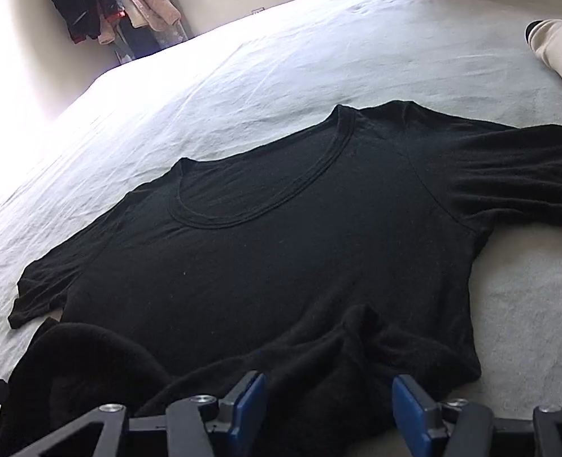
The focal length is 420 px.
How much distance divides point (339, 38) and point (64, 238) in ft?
1.822

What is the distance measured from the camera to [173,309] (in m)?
0.296

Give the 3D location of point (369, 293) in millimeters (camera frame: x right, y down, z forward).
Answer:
(50, 36, 232)

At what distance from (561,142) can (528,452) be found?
0.889 ft

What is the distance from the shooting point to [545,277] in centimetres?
19.2

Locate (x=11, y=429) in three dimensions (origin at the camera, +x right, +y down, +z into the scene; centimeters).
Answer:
(-18.7, 12.6, 21.7)

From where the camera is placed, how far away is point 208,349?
0.250 m

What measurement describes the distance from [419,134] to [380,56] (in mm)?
259

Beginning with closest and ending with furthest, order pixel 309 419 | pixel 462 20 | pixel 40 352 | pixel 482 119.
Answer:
pixel 309 419
pixel 40 352
pixel 482 119
pixel 462 20

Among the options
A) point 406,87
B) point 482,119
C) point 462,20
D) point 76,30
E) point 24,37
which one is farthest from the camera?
point 76,30

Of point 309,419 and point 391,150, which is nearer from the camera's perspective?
point 309,419

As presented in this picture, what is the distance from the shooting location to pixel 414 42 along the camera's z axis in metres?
0.543

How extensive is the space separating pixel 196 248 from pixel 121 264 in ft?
0.302

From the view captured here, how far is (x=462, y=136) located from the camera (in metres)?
0.315

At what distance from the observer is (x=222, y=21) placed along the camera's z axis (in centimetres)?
249.3

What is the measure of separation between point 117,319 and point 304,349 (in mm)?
191

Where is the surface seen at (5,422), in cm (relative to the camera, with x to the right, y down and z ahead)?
(-19.4, 12.3, 22.0)

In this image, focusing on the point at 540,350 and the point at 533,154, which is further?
the point at 533,154

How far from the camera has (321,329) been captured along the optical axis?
8.76 inches

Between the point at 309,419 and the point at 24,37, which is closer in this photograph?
the point at 309,419

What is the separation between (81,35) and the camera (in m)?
2.254

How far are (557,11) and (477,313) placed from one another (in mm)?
575

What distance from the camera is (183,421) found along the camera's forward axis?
8.5cm
